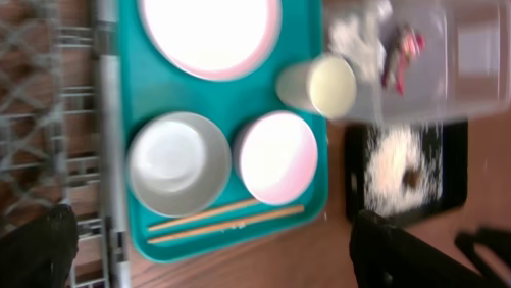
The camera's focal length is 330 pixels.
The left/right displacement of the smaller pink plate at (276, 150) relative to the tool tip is 86 mm to the right.
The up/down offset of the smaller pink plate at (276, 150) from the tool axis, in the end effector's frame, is 191 mm down.
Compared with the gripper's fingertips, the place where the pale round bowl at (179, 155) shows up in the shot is higher.
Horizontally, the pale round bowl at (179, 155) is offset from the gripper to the left.
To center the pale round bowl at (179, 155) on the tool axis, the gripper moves 46 mm to the left and 171 mm down.
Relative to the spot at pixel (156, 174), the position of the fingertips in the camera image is lower.
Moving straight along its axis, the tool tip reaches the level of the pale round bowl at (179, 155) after 279 mm.
